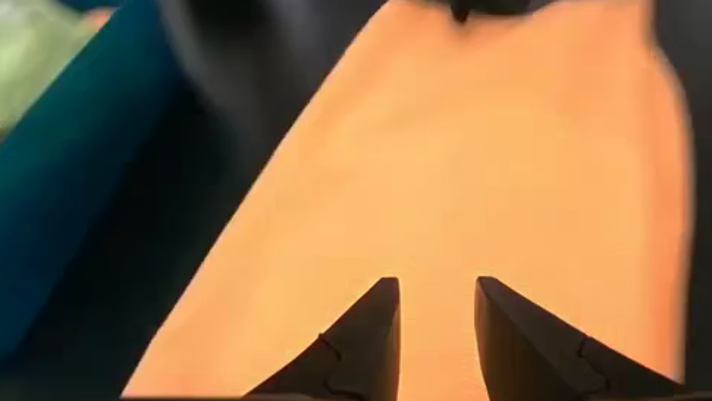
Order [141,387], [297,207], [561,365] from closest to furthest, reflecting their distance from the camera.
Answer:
1. [561,365]
2. [141,387]
3. [297,207]

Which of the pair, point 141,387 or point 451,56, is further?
point 451,56

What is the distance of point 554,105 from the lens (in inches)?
9.75

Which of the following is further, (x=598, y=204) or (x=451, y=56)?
(x=451, y=56)

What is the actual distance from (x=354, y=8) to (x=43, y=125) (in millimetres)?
240

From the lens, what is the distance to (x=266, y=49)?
1.262ft

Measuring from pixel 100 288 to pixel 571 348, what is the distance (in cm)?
24.6

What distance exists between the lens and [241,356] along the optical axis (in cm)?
19.7

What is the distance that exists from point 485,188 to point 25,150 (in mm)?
225

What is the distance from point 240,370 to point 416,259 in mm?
86

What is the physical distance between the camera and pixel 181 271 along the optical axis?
9.56 inches

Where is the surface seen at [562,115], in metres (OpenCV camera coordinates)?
(0.108, -0.045, 0.241)

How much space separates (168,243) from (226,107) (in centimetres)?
11.8

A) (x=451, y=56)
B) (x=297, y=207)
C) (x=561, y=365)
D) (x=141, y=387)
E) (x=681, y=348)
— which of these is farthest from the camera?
(x=451, y=56)

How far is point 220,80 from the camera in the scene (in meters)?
0.369

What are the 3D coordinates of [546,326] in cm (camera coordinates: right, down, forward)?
(3.2, 2.1, 7.6)

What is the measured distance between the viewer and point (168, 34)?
360mm

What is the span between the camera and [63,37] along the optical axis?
0.299 m

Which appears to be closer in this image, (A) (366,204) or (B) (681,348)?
(B) (681,348)

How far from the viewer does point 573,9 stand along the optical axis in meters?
0.303

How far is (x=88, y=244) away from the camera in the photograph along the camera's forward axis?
10.95 inches

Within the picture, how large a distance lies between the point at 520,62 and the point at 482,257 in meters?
0.141

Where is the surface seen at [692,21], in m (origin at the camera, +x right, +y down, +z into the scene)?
(0.207, -0.110, 0.277)
